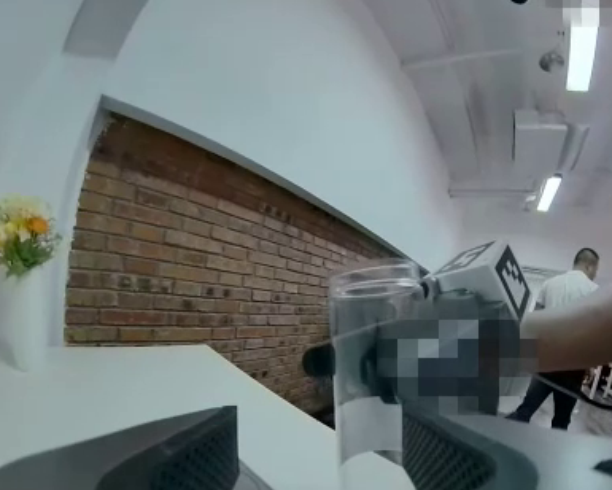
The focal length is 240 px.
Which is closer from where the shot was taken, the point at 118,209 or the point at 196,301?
the point at 118,209

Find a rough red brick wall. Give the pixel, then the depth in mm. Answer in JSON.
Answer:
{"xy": [182, 258], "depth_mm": 807}

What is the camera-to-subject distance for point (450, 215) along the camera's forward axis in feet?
11.819

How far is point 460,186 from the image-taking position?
3.378 metres

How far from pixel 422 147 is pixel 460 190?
153.9cm

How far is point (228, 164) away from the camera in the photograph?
93.5cm

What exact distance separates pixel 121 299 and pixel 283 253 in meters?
0.719

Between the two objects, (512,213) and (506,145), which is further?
(512,213)

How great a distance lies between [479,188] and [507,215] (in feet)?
4.590

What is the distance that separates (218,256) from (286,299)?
44.0cm

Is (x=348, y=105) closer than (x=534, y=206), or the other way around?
(x=348, y=105)

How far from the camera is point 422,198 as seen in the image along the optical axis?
7.743ft

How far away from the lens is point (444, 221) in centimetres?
325.3

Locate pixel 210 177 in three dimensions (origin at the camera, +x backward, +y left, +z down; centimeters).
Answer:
(-88.5, 35.4, -26.0)

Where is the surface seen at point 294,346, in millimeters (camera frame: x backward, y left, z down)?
(-1251, 68, 558)

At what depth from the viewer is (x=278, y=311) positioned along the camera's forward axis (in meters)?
1.158

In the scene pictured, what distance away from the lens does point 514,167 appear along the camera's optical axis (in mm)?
2175

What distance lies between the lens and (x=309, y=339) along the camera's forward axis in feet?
4.390
